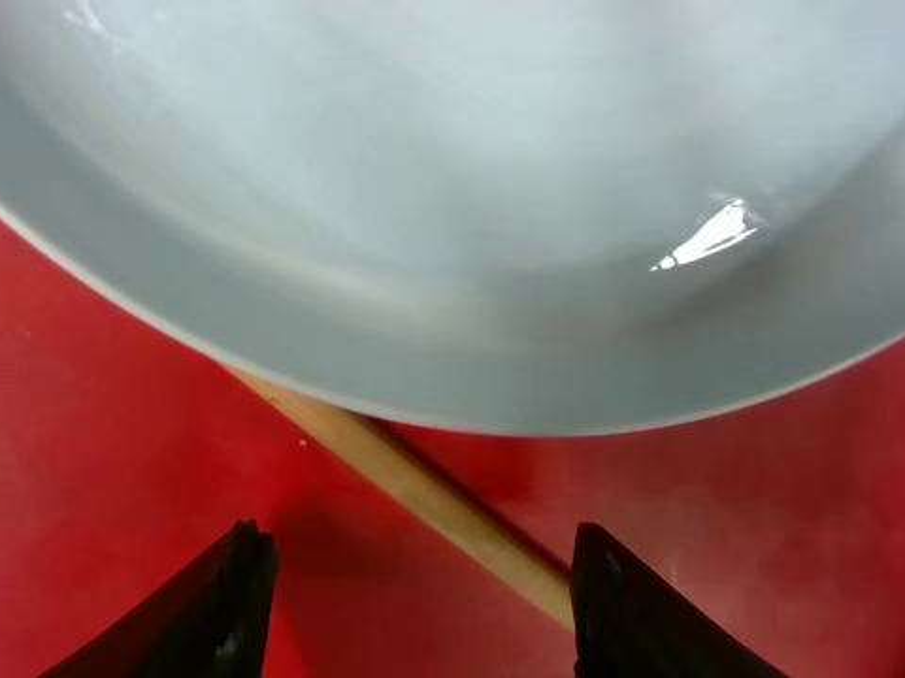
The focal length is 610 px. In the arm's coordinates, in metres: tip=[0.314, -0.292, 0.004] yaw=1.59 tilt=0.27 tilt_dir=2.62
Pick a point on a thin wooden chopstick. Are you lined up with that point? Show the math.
Thin wooden chopstick: at (421, 494)
Spot straight below the gripper: (409, 522)
Offset right in the image: about 0.002 m
Offset up in the image: about 0.005 m
Image right, in the arm's axes = (cos(yaw), sin(yaw)) = (cos(1.59), sin(1.59)) = (-0.019, 1.000)
Image up, in the arm's axes = (-sin(yaw), cos(yaw)) = (-1.000, -0.019)
Move = offset right * image right + offset up * image up = 0.002 * (-0.019, 1.000) + 0.005 * (-1.000, -0.019) = (-0.005, 0.002) m
Goal = tip + move = (0.314, -0.292) + (-0.005, 0.002) = (0.309, -0.290) m
Length of the move = sqrt((-0.005)^2 + 0.002^2) = 0.005 m
Lined up (within 0.02 m)? 0.005 < 0.02, so yes
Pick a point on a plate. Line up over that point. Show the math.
Plate: at (442, 189)
Spot straight below the gripper: (409, 522)
Offset right in the image: about 0.004 m
Offset up in the image: about 0.056 m
Image right, in the arm's axes = (cos(yaw), sin(yaw)) = (cos(1.59), sin(1.59)) = (-0.019, 1.000)
Image up, in the arm's axes = (-sin(yaw), cos(yaw)) = (-1.000, -0.019)
Move = offset right * image right + offset up * image up = 0.004 * (-0.019, 1.000) + 0.056 * (-1.000, -0.019) = (-0.056, 0.003) m
Goal = tip + move = (0.314, -0.292) + (-0.056, 0.003) = (0.258, -0.289) m
Length of the move = sqrt((-0.056)^2 + 0.003^2) = 0.056 m
Already lined up (within 0.02 m)? 0.056 >= 0.02, so no
